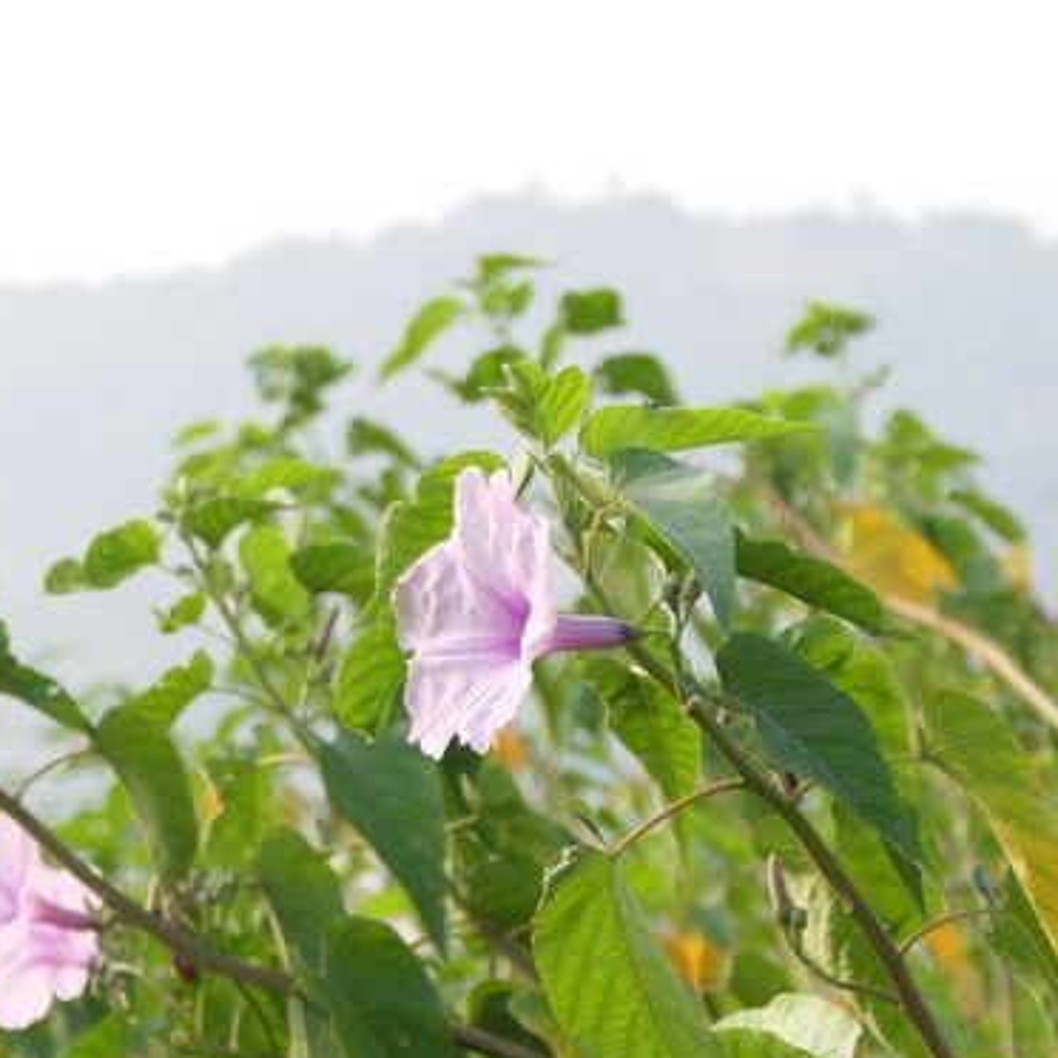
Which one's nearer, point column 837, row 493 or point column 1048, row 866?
point column 1048, row 866
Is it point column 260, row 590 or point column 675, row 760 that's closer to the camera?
point column 675, row 760
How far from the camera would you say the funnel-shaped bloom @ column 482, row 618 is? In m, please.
1.46
